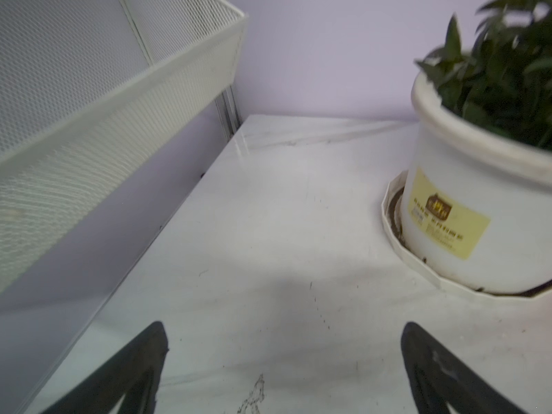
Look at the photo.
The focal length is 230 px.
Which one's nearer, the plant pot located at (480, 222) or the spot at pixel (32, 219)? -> the spot at pixel (32, 219)
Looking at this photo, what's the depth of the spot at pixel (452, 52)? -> 13.4cm
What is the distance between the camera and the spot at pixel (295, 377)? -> 18.5cm
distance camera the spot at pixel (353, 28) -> 33.5cm
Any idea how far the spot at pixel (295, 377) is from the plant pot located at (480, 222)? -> 17.1cm
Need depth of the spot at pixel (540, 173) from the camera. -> 10.1cm
